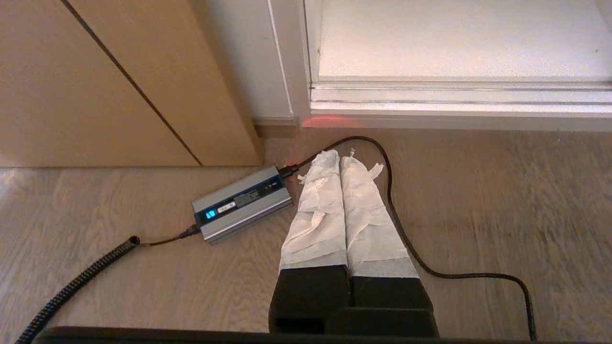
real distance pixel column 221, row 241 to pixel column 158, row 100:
339 mm.
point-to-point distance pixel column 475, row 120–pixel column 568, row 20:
396 mm.
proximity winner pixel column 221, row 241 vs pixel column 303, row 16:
Pixel column 303, row 16.
